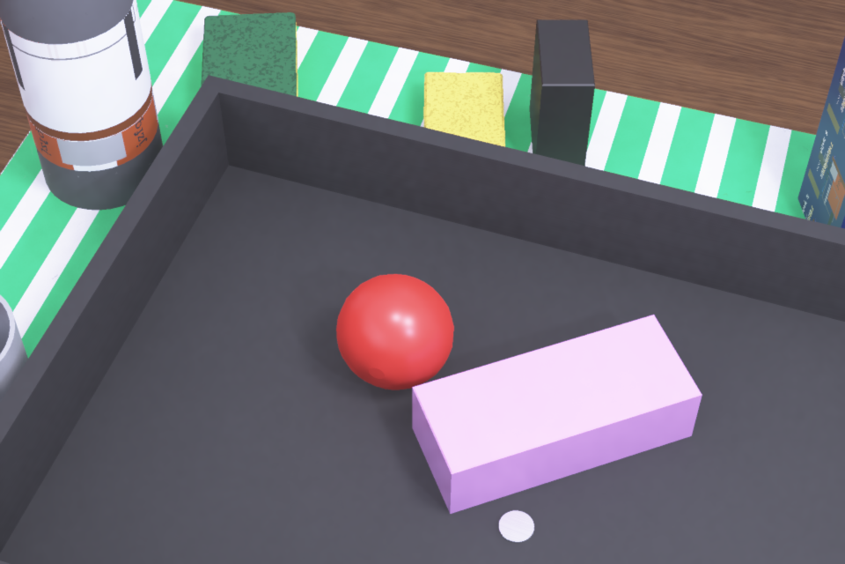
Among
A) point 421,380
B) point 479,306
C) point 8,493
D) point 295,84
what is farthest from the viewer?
point 295,84

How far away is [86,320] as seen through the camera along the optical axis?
0.910 m

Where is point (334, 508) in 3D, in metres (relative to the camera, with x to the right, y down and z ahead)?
(-0.053, 0.137, 0.896)

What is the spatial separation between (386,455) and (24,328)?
10.40 inches

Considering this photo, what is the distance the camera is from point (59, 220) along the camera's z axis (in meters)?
1.049

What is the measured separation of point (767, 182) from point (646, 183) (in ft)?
0.482

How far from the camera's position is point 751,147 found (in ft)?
3.602

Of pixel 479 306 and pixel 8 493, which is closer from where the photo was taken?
pixel 8 493

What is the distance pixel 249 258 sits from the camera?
3.357ft

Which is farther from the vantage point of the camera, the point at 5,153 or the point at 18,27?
the point at 5,153

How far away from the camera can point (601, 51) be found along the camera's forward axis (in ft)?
7.510

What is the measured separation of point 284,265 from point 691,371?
284 millimetres

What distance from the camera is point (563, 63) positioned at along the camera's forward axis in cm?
102.6

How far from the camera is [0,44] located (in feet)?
7.530

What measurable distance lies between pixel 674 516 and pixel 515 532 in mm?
98

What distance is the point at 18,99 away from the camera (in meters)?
2.217

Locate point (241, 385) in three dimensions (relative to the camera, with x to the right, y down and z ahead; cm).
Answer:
(-11.7, 6.7, 95.5)
